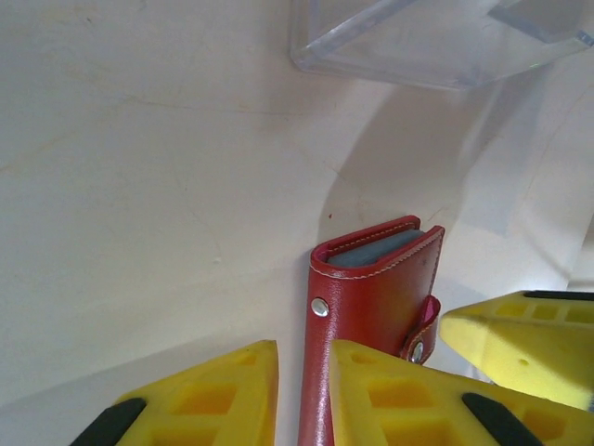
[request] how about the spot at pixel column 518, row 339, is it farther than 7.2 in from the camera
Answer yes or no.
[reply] no
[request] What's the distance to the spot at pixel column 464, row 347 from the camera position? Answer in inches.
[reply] 6
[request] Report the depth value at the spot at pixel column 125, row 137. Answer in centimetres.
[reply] 8
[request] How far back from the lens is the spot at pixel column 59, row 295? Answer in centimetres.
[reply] 8
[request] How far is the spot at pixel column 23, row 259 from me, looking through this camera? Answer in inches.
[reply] 3
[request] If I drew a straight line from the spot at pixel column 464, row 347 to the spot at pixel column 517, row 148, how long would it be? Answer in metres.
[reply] 0.14
